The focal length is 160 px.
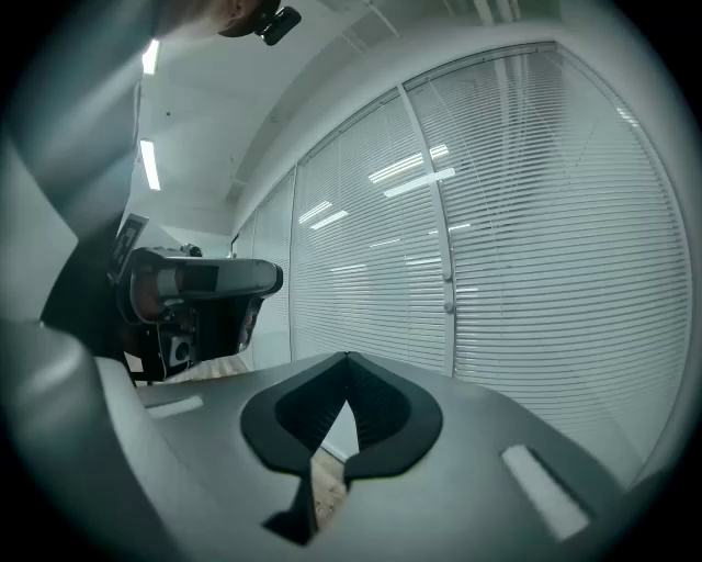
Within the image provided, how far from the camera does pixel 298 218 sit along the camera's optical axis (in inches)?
46.14

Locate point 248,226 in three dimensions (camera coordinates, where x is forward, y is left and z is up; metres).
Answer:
(2.137, 1.499, 0.738)

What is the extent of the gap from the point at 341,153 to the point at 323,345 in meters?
1.196

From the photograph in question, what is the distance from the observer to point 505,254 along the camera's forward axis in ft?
1.248

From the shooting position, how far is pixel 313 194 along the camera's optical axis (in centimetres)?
109.0

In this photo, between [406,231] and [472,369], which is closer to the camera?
[472,369]

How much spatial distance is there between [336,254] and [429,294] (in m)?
0.515

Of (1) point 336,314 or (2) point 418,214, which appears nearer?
(2) point 418,214

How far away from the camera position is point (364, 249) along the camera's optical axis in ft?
2.458

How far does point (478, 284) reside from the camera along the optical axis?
1.410 ft

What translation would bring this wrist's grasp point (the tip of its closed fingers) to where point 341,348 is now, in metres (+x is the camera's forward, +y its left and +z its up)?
(0.678, 0.041, -0.301)

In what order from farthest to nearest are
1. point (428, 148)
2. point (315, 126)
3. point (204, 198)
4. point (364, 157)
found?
point (204, 198) > point (315, 126) > point (364, 157) > point (428, 148)

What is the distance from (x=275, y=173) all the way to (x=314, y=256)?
143.2 centimetres

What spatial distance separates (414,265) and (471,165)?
0.429 m

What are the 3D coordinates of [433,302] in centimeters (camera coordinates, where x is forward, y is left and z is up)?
(53.1, -28.2, -8.6)

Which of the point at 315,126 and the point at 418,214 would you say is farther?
the point at 315,126

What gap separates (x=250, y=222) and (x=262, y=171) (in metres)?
0.810

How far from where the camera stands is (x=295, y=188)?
127.5cm

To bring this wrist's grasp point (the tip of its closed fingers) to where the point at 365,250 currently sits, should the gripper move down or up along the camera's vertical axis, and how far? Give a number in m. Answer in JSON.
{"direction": "up", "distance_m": 0.174}

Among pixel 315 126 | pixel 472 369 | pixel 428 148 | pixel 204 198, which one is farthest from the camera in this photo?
pixel 204 198

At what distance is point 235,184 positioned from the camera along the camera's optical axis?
2640 millimetres

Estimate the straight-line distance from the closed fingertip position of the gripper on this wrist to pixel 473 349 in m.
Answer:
0.518

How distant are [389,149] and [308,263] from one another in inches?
31.21

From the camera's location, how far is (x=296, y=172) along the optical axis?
50.77 inches

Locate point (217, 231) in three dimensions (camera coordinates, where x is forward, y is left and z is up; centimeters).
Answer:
(286.7, 280.7, 97.2)

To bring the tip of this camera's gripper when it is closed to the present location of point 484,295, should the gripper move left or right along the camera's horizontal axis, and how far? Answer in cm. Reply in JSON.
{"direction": "right", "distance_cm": 40.3}

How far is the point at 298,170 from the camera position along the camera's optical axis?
129.4cm
